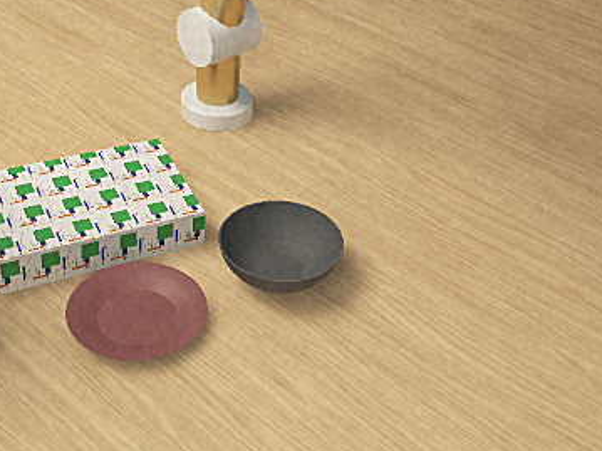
Input: How far off is point <171, 195> from whoever took this picture, in feet? Tell me briefly.
Output: About 4.3 feet from the camera.
Input: How far from the camera would you say the box at <83, 213> is, in feet? Answer in a sentence.
Output: It's about 4.1 feet away.
Input: How far away from the viewer does the bowl at <280, 245> sit, in feet? Tell me briefly.
Output: Somewhere near 4.3 feet.
Input: Distance, the plate at <136, 311> to the bowl at <280, 245>, in feet? Tell me briefly.
Output: Around 0.8 feet, point to point.
Input: Judging from the image, how far is the box at <83, 213> from point <25, 252>, in feet? Answer in a sentence.
Output: They're about 0.3 feet apart.
Input: Between point <342, 324> and point <67, 151>, what's closest to the camera? Answer in a sentence.
Output: Point <342, 324> is in front.
Input: Point <272, 141> vs point <289, 222>: is the first one farther from the camera? (yes/no)
Output: yes
Input: What's the distance from my viewpoint to the plate at <136, 311>, in feet? Tell me briefly.
Output: Estimated at 3.9 feet.
